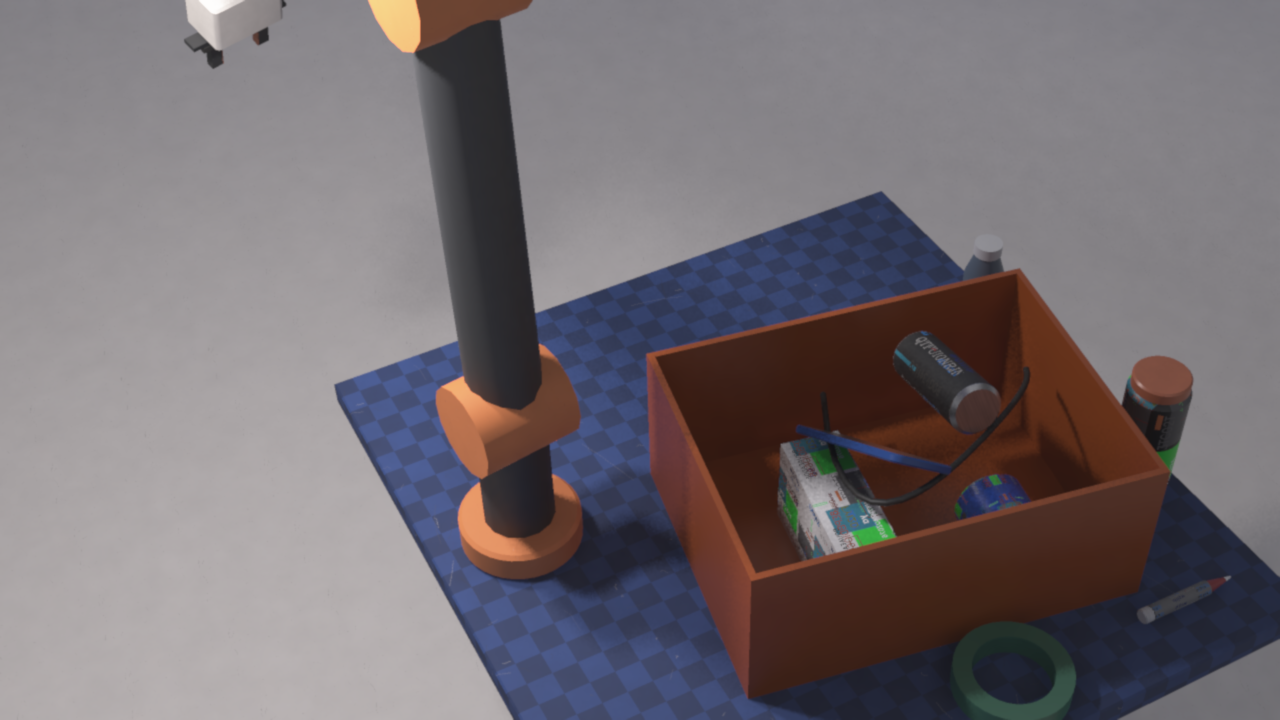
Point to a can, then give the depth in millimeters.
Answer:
(947, 383), 1602 millimeters

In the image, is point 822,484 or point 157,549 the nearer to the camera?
point 822,484

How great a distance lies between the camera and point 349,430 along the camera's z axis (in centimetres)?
309.1

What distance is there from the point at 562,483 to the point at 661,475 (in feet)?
0.330

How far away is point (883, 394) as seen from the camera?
1.792 meters

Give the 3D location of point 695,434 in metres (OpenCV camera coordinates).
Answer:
(0.057, 0.077, 1.746)

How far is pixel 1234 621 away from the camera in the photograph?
161.3 centimetres

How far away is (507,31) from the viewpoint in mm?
4056

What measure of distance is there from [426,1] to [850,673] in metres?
0.739

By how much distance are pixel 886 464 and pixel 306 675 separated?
1.275 metres

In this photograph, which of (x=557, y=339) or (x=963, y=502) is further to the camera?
(x=557, y=339)

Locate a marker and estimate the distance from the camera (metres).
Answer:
[1179, 600], 1.616 metres

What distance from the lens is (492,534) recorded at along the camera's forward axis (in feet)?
5.484

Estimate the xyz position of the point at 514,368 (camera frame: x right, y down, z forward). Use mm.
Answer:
(-112, 8, 1518)

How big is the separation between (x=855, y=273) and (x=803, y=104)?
73.54 inches

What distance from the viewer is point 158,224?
3.548 meters

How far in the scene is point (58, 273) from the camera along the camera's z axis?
3440 millimetres

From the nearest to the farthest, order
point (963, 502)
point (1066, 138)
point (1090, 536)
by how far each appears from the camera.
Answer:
point (1090, 536), point (963, 502), point (1066, 138)

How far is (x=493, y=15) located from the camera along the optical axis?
1.295 m
